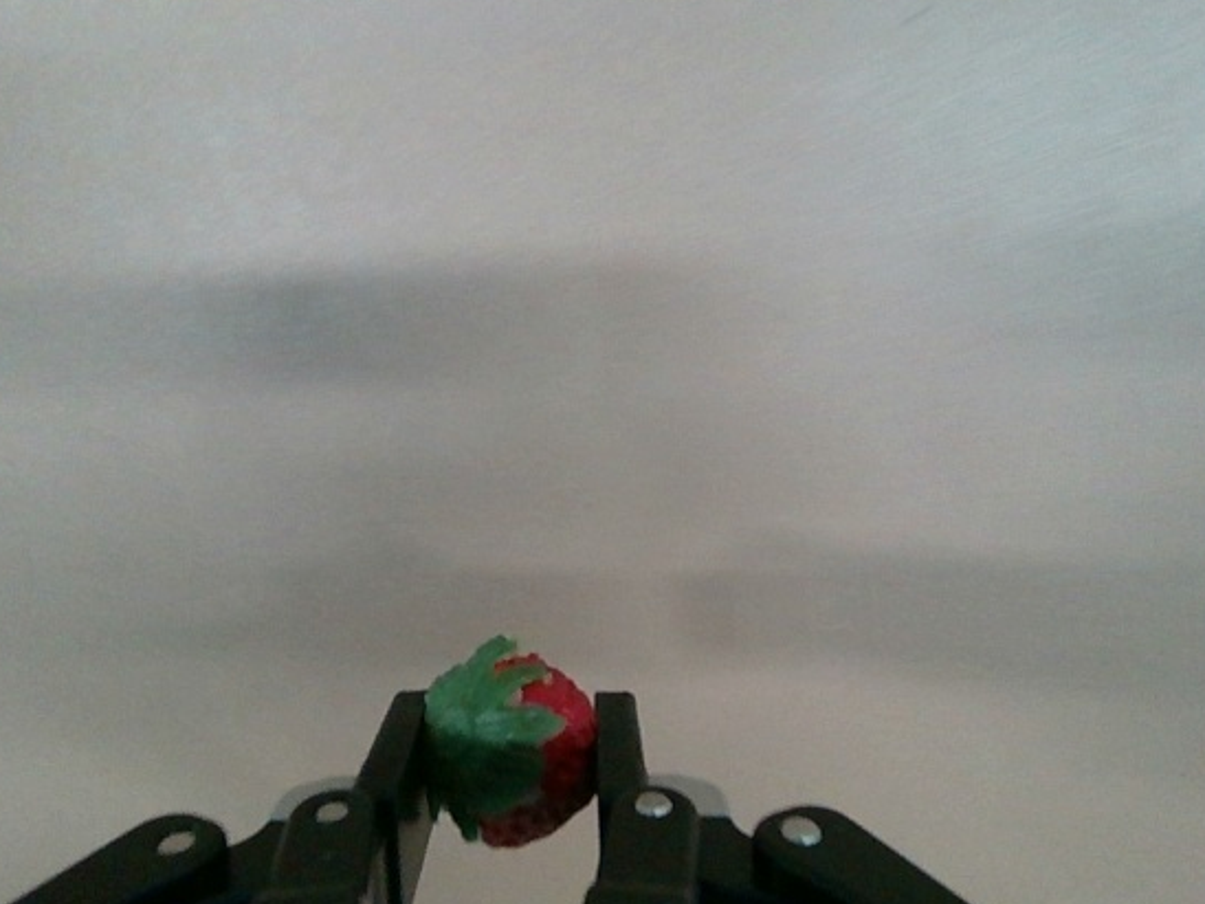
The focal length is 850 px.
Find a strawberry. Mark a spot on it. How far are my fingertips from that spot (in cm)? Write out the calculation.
Where the fingertips would meet: at (514, 737), depth ≈ 16.4 cm
Strawberry: at (504, 746), depth ≈ 12.8 cm
Forward = object depth - fingertip depth = 12.8 - 16.4 = -3.6 cm
Right of the fingertips ≈ 0.1 cm
Down from the fingertips ≈ -1.2 cm
Total distance = √(forward² + right² + down²) = √((-3.6)² + 0.1² + (-1.2)²) = 3.8 cm
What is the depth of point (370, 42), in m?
0.21
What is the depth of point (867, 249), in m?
0.20
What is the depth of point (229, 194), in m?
0.22
